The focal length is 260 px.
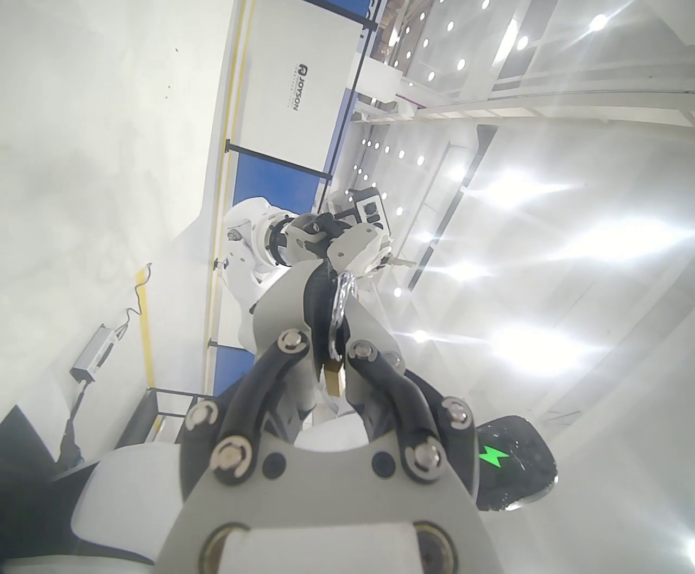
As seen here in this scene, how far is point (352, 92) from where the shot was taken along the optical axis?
101.33 inches

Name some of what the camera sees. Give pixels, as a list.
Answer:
- key [399, 262]

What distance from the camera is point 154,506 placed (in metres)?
0.396

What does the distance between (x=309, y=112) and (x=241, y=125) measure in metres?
0.732

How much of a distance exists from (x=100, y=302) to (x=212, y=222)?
9.896ft

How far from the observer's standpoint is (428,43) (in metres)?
4.827

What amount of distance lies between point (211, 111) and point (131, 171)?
0.302 meters

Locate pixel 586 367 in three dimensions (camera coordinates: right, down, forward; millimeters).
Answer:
(2322, 752, 2287)

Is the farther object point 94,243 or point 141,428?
point 141,428

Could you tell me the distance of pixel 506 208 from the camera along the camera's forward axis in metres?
3.507

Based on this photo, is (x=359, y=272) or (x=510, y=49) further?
(x=510, y=49)

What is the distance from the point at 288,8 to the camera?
2167 mm

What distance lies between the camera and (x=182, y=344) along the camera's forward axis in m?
2.797

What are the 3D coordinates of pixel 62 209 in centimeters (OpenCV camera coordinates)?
(-26.3, -7.3, 22.9)

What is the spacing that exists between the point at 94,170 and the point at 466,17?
21.037 feet

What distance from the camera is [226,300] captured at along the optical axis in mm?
3805

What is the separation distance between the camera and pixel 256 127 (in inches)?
106.04
